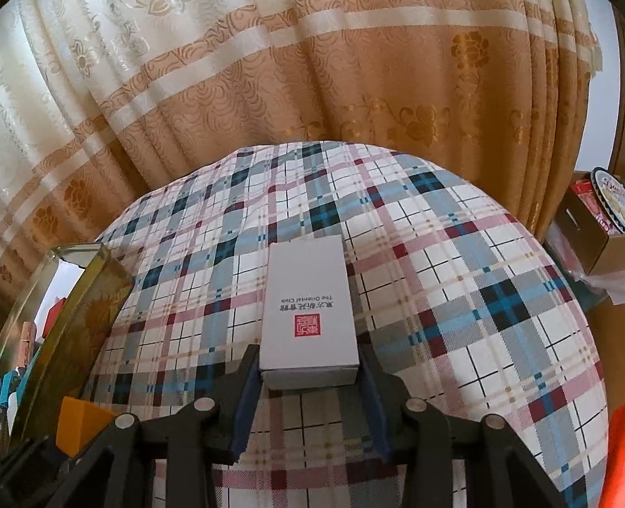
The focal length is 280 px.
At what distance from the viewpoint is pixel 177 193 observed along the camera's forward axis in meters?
0.31

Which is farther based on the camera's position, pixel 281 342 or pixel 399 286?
pixel 399 286

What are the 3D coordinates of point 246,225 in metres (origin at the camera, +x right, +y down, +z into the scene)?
(-0.054, -0.024, 0.221)

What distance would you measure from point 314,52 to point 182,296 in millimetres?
339

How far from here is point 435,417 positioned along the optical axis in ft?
0.21

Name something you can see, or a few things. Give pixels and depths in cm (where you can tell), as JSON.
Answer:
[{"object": "curtain", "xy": [305, 63], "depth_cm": 32.0}, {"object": "cardboard carton", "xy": [617, 237]}, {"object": "white box", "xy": [307, 304], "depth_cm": 11.5}, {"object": "orange block", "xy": [79, 425]}]

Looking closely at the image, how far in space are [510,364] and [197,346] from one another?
17.2cm

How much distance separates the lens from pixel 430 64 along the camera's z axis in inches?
13.20

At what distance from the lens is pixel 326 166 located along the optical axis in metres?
0.24

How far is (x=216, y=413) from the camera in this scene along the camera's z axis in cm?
6.7

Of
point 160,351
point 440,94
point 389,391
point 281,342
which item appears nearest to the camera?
point 389,391

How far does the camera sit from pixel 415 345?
0.12 metres

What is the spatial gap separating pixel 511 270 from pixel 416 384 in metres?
0.08

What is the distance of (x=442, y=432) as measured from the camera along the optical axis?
0.06 meters

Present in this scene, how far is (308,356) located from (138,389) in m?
0.14

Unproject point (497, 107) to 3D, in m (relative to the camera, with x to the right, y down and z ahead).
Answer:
(0.342, -0.284, 0.371)

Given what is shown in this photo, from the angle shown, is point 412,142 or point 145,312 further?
point 412,142

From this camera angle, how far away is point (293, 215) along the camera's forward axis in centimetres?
21.1
